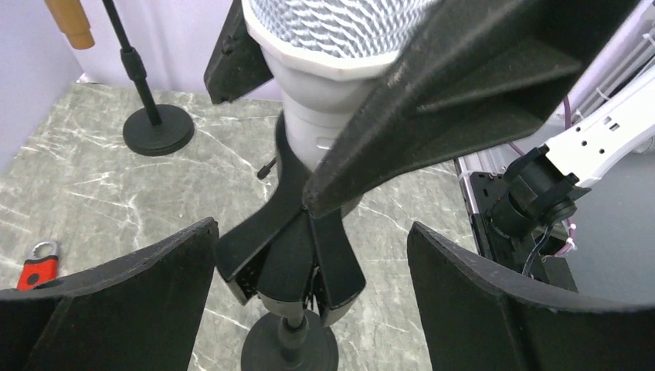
I want to know how far the point at x=377, y=69 is from the camera.
Answer:
7.6cm from the camera.
Which one is more in the foreground, the point at x=636, y=47 or the point at x=47, y=227?
Answer:
Closer: the point at x=47, y=227
Q: distance between the point at x=198, y=205 and the point at x=609, y=208?
Answer:
They're about 67.7cm apart.
Who is nearer to the camera, the point at x=198, y=205 or the point at x=609, y=208?
Answer:
The point at x=198, y=205 is closer to the camera.
How far off is the point at x=174, y=210 from whoever took this picture?
Answer:
It's about 47.5cm away.
